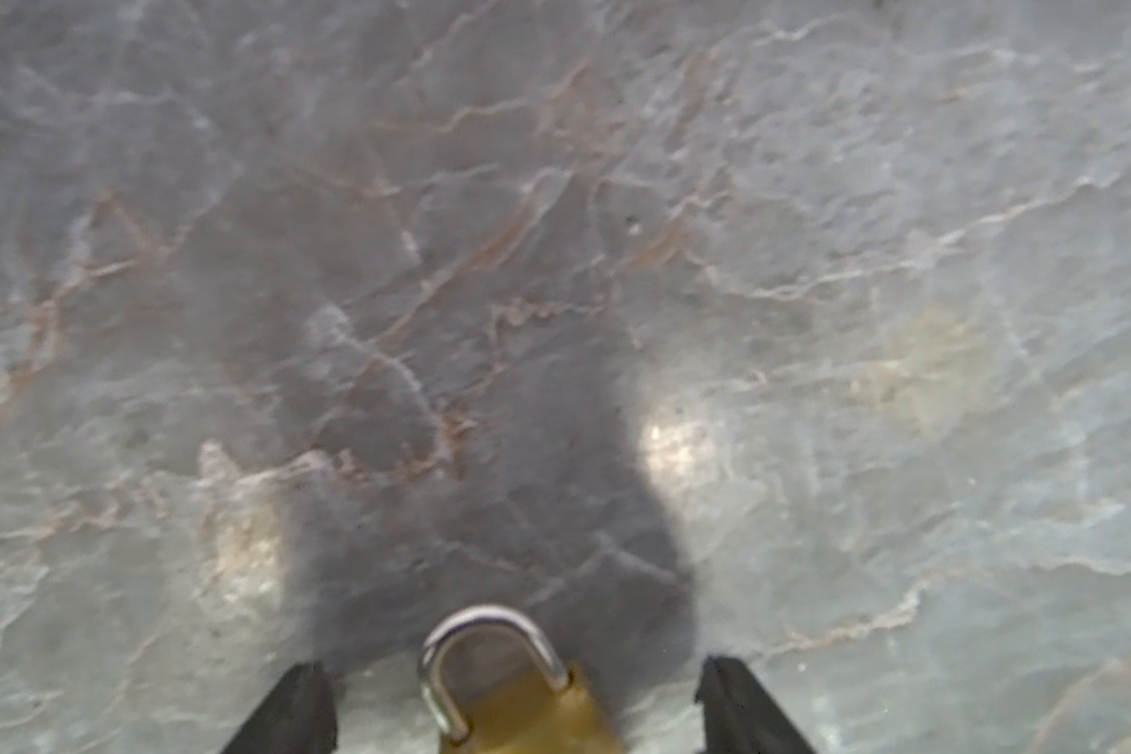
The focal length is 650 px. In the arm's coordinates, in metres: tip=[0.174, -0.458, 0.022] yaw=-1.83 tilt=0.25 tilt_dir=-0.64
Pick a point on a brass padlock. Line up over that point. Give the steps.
Brass padlock: at (533, 753)
Where the gripper would land: (494, 669)
Offset right in the picture ≈ 0.005 m
Offset up in the picture ≈ -0.007 m
Picture right, in the arm's axes = (cos(yaw), sin(yaw)) = (cos(-1.83), sin(-1.83)) = (-0.256, -0.967)
Picture up, in the arm's axes = (-sin(yaw), cos(yaw)) = (0.967, -0.256)
Move = offset right * picture right + offset up * picture up = 0.005 * (-0.256, -0.967) + (-0.007) * (0.967, -0.256) = (-0.008, -0.003) m
New position = tip + move = (0.174, -0.458) + (-0.008, -0.003) = (0.166, -0.461) m
Distance to move = sqrt((-0.008)^2 + (-0.003)^2) = 0.009 m
Lined up already (within 0.02 m)? 0.009 < 0.02, so yes
